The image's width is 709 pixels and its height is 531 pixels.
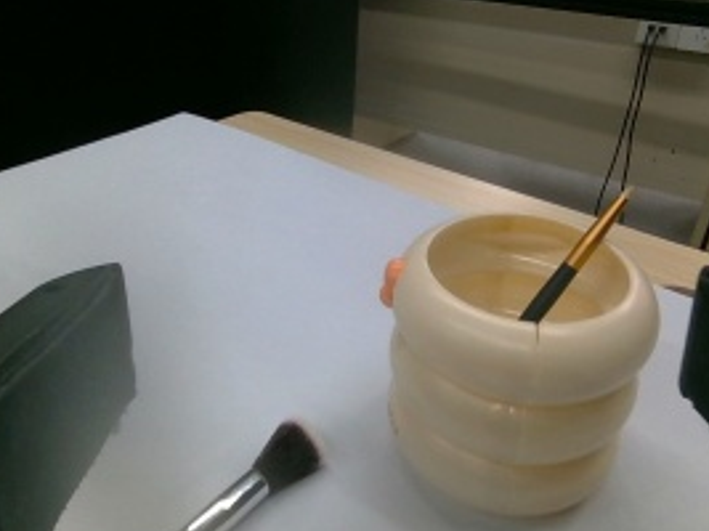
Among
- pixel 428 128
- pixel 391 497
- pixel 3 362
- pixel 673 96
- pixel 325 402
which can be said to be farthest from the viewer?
pixel 428 128

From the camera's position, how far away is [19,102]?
0.826m

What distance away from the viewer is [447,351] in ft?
0.680

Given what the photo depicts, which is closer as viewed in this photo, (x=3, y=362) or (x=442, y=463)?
(x=3, y=362)

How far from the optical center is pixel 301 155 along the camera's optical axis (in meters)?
0.559

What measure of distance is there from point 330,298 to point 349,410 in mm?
93

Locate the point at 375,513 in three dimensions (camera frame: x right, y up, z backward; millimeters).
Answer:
(9, -105, -246)

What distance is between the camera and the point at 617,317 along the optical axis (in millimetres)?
199

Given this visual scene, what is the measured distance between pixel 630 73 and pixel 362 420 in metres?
1.319

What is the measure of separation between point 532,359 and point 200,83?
102.2 centimetres

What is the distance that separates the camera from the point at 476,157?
74.95 inches

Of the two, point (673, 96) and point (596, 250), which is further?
point (673, 96)

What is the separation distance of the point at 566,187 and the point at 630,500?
1544 millimetres

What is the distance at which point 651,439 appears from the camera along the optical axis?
277 millimetres

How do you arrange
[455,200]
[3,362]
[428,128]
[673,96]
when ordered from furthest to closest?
1. [428,128]
2. [673,96]
3. [455,200]
4. [3,362]

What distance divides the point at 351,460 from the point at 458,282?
0.315 ft

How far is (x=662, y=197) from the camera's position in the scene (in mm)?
1495

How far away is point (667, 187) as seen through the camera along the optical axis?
139.8cm

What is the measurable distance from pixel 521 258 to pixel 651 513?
0.394 ft

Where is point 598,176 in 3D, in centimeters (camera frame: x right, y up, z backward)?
(63.1, 23.0, -147.6)

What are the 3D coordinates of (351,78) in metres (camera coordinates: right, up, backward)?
(-0.006, 0.475, -1.445)

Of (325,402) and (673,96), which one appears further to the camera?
(673,96)

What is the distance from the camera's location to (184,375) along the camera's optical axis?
1.031 ft
